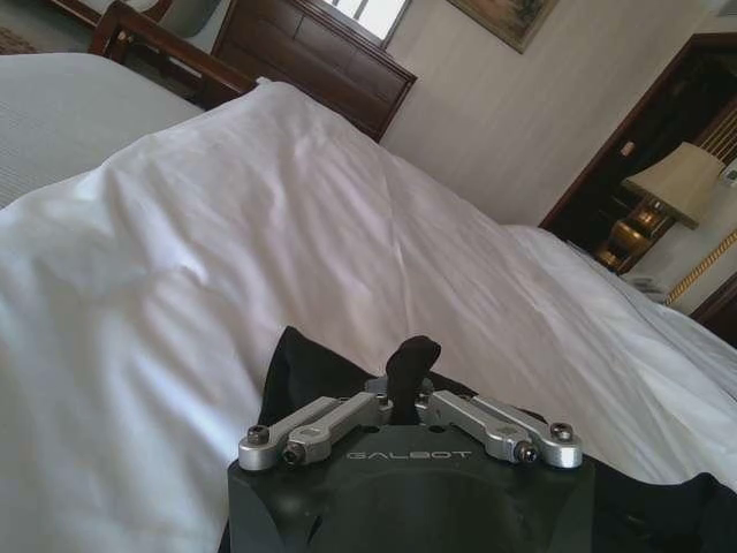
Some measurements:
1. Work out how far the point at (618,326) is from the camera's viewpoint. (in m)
1.140
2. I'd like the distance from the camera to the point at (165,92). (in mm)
1337
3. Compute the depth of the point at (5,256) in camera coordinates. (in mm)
290
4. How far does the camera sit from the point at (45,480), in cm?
20.6
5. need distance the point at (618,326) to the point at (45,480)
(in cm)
121.4
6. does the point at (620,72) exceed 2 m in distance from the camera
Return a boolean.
True
